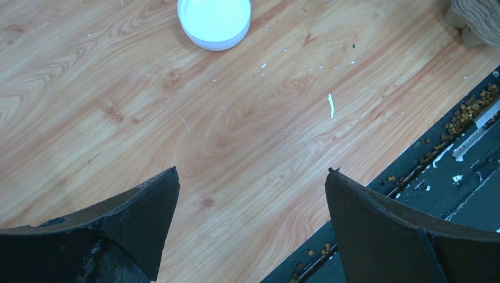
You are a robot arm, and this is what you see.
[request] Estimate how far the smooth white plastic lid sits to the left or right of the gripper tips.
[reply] 0.052 m to the left
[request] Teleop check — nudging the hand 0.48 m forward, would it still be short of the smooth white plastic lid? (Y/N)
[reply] N
